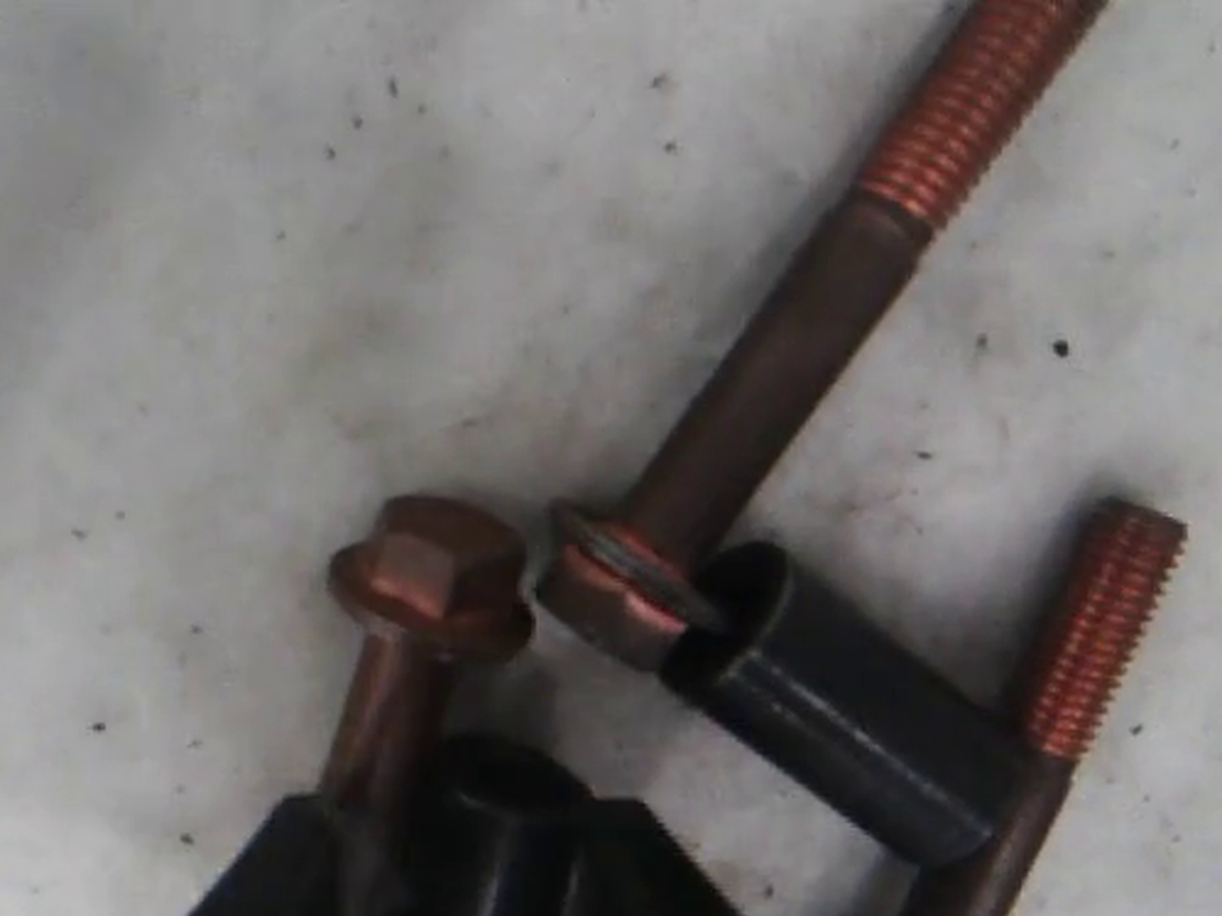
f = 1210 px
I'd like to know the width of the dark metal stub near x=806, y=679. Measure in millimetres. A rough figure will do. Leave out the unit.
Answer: 17
